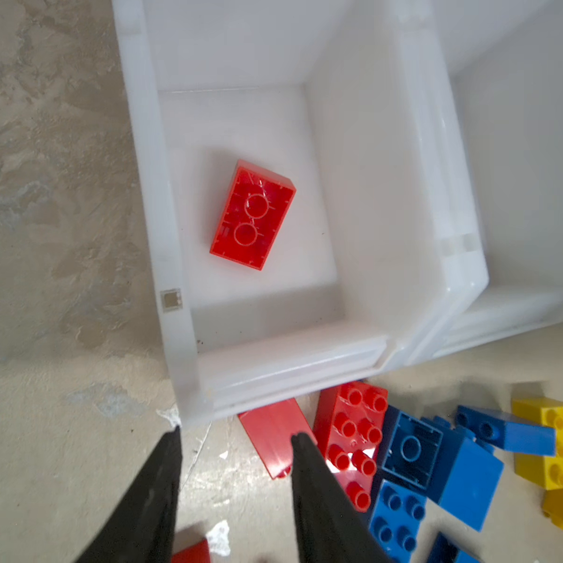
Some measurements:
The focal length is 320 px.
gripper axis vs the smooth-sided red brick @ [269, 441]: inside 5 centimetres? Reply YES or NO.
NO
Is the studded red brick @ [351, 439] leftwards compared to the claw? Reply YES or NO.
NO
Determine the axial distance between the fingertips and the containers @ [290, 362]. No need to be exact. Don't use digits.
Five centimetres
